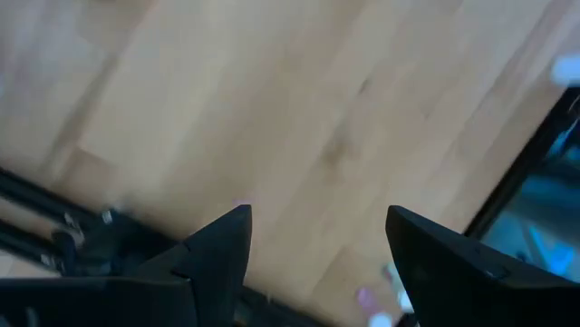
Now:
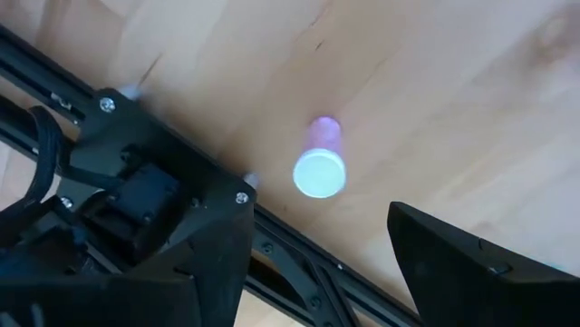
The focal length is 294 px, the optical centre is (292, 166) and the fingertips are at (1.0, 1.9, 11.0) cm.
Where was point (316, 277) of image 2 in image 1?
[252, 305]
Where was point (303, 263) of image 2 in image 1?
[241, 297]
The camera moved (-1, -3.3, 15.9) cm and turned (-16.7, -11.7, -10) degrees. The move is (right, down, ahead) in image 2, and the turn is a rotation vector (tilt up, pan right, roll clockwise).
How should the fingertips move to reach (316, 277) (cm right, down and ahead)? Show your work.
Same point in image 1: (252, 305)
Lens distortion: small
Without the rotation = (252, 305) rotated by (16.7, 11.7, 10) degrees = (299, 207)
Parallax in y = 207 - 277 = -70 px
Pixels from centre = 207 - 166 = 41 px
Depth = (focal length × move down - pixels from centre × move ahead) / parallax = (294 × (-3.3) - 41 × 15.9) / (-70) = (-970.2 - 651.9) / (-70) = -1622.1 / (-70) = 23.2 cm
Right of the camera = (x - centre x) × depth / focal length = (316 - 292) × 23.2 / 294 = 1.9 cm
Down from the camera = (y - centre y) × depth / focal length = (277 - 166) × 23.2 / 294 = 8.8 cm
Offset = (right, down, depth) - fingertips = (1.9, 8.8, 23.2) - (1.0, 1.9, 11.0) = (0.9, 6.9, 12.2) cm
Between the fingers? no
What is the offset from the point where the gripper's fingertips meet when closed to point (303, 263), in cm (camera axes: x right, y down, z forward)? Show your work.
Same point in image 1: (241, 297)
Lens distortion: small
Without the rotation = (241, 297) rotated by (16.7, 11.7, 10) degrees = (290, 198)
Parallax in y = 198 - 263 = -65 px
Pixels from centre = 198 - 166 = 32 px
Depth = (focal length × move down - pixels from centre × move ahead) / parallax = (294 × (-3.3) - 32 × 15.9) / (-65) = (-970.2 - 508.8) / (-65) = -1479 / (-65) = 22.8 cm
Right of the camera = (x - centre x) × depth / focal length = (303 - 292) × 22.8 / 294 = 0.9 cm
Down from the camera = (y - centre y) × depth / focal length = (263 - 166) × 22.8 / 294 = 7.5 cm
Offset = (right, down, depth) - fingertips = (0.9, 7.5, 22.8) - (1.0, 1.9, 11.0) = (-0.1, 5.6, 11.8) cm
Between the fingers? no
